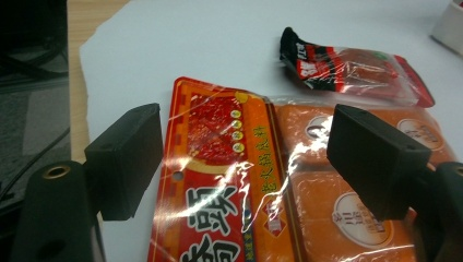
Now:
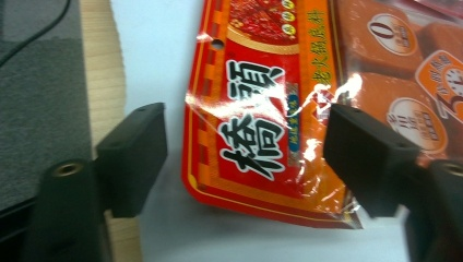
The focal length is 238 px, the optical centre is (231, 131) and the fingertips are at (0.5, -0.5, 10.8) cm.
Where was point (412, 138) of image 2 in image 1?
[358, 234]
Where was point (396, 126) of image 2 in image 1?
[343, 224]
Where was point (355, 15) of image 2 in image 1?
[293, 124]
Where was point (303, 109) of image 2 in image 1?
[255, 223]
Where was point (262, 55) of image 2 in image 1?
[216, 177]
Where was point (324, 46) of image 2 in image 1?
[269, 157]
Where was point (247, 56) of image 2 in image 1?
[203, 181]
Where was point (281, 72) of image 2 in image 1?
[234, 190]
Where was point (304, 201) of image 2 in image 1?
out of view
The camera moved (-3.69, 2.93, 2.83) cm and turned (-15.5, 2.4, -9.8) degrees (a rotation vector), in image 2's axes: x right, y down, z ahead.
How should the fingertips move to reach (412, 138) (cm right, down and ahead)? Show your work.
Match in image 1: (358, 234)
Lens distortion: small
Corrected for the turn = (358, 234) rotated by (15.5, -2.4, 9.8) degrees = (324, 180)
Parallax in x = 324 - 412 = -88 px
Pixels from centre = 324 - 231 = 93 px
Depth = (focal length * move right - pixels from centre * move ahead) / parallax = (238 * (-3.69) - 93 * 2.83) / (-88) = (-878.22 - 263.19) / (-88) = -1141.41 / (-88) = 13.0 cm
Right of the camera = (x - centre x) * depth / focal length = (412 - 231) * 13.0 / 238 = 9.9 cm
Down from the camera = (y - centre y) * depth / focal length = (138 - 131) * 13.0 / 238 = 0.4 cm
From the fingertips = (right, down, depth) - fingertips = (9.9, 0.4, 13.0) - (0.5, -0.5, 10.8) = (9.4, 0.9, 2.2) cm
Would the fingertips close on that exact spot? no
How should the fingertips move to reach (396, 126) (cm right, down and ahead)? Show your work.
Match in image 1: (343, 224)
Lens distortion: small
Corrected for the turn = (343, 224) rotated by (15.5, -2.4, 9.8) degrees = (313, 170)
Parallax in x = 313 - 396 = -83 px
Pixels from centre = 313 - 231 = 82 px
Depth = (focal length * move right - pixels from centre * move ahead) / parallax = (238 * (-3.69) - 82 * 2.83) / (-83) = (-878.22 - 232.06) / (-83) = -1110.28 / (-83) = 13.4 cm
Right of the camera = (x - centre x) * depth / focal length = (396 - 231) * 13.4 / 238 = 9.3 cm
Down from the camera = (y - centre y) * depth / focal length = (126 - 131) * 13.4 / 238 = -0.3 cm
From the fingertips = (right, down, depth) - fingertips = (9.3, -0.3, 13.4) - (0.5, -0.5, 10.8) = (8.8, 0.2, 2.6) cm
Would the fingertips close on that exact spot? no
